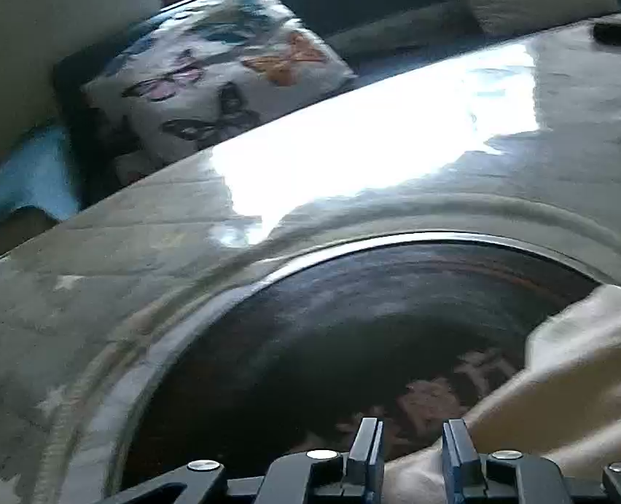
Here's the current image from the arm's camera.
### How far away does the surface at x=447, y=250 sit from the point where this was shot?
27 cm

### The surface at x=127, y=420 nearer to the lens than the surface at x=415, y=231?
Yes

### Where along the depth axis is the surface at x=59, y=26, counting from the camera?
158 cm

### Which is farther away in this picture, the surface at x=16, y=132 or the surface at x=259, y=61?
The surface at x=16, y=132

